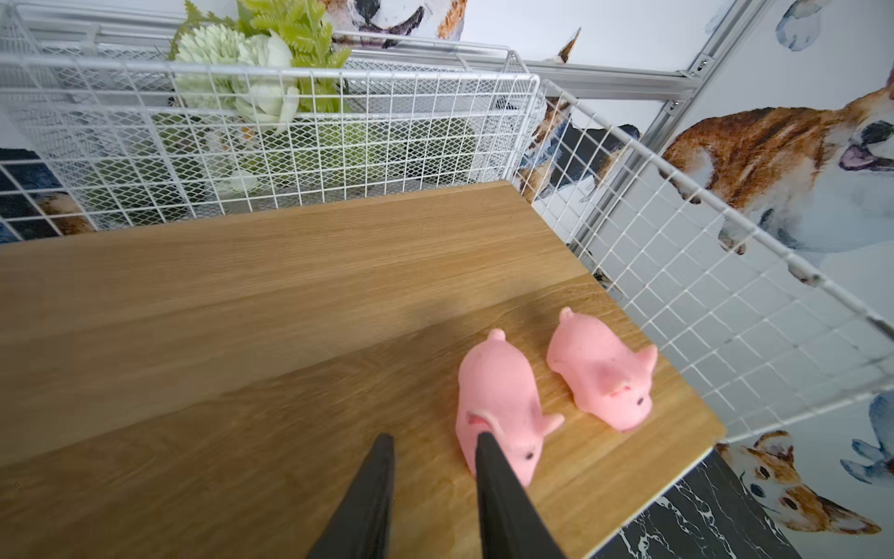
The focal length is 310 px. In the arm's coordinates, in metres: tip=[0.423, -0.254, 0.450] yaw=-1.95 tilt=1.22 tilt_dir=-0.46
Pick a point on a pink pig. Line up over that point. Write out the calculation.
Pink pig: at (519, 424)
Where the gripper would land: (424, 468)
Error right in the picture: about 0.026 m
Error up in the picture: about 0.007 m
Picture right, in the arm's axes = (cos(yaw), sin(yaw)) = (cos(-1.95), sin(-1.95)) = (-0.370, -0.929)
Picture up, in the arm's axes = (-sin(yaw), cos(yaw)) = (0.929, -0.370)
Move = error right * picture right + error up * picture up = 0.026 * (-0.370, -0.929) + 0.007 * (0.929, -0.370) = (-0.003, -0.027) m
Target = tip + move = (0.423, -0.254) + (-0.003, -0.027) = (0.420, -0.281) m
Length of the move = sqrt((-0.003)^2 + (-0.027)^2) = 0.027 m
Lined up before moving (within 0.02 m)? 0.027 >= 0.02, so no
